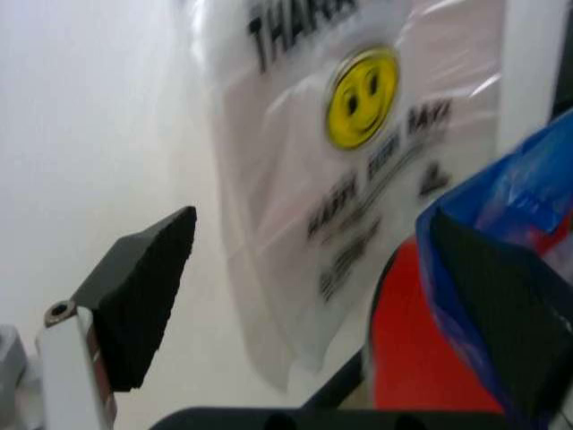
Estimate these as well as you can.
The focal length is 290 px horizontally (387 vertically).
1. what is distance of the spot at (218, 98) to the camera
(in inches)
7.6
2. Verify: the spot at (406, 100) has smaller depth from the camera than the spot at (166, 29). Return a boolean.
false
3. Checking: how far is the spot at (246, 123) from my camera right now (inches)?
8.6
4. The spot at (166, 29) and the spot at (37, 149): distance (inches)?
4.8
